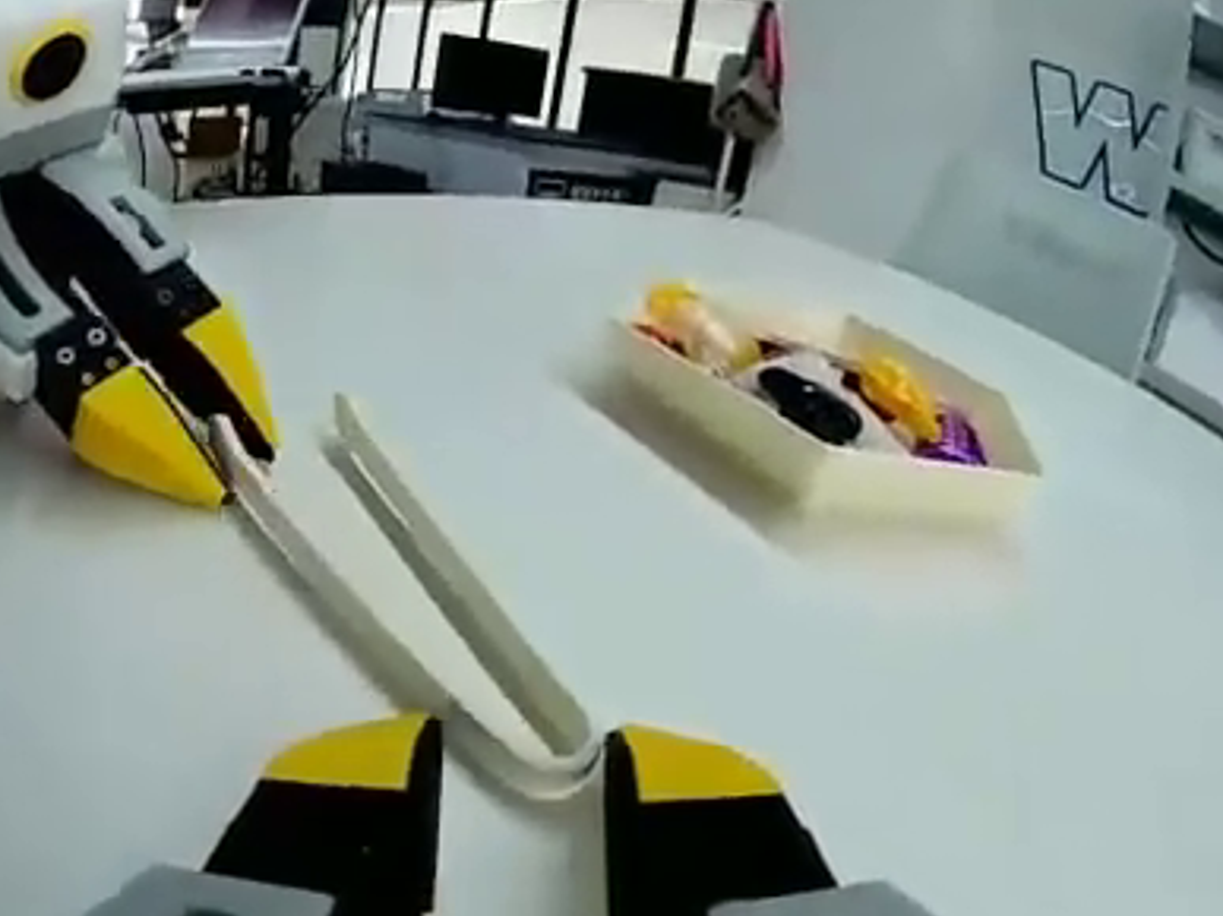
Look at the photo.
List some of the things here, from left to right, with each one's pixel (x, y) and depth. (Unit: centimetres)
black computer monitor: [497, 80]; 268.6 cm
black computer monitor: [662, 118]; 316.8 cm
wrapped candy: [681, 317]; 30.8 cm
white tray: [816, 475]; 20.4 cm
wrapped candy: [895, 393]; 25.4 cm
wrapped candy: [959, 440]; 25.0 cm

